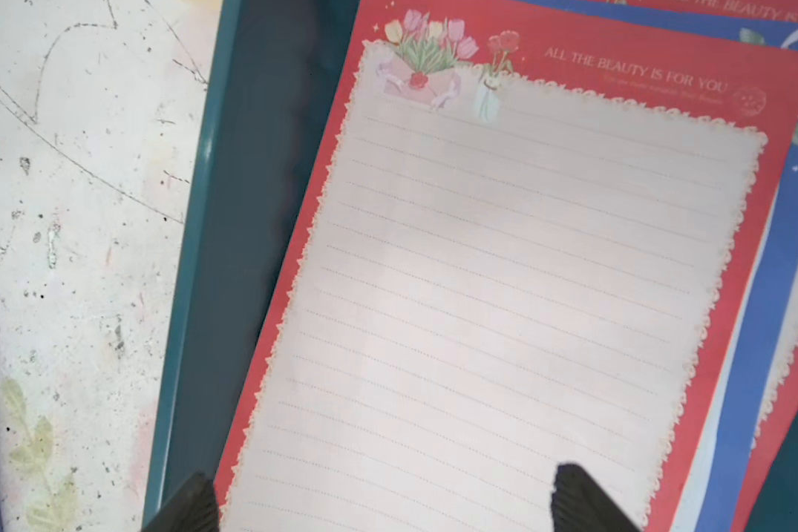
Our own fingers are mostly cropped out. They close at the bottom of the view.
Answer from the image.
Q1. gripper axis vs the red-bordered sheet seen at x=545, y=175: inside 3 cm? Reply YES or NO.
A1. NO

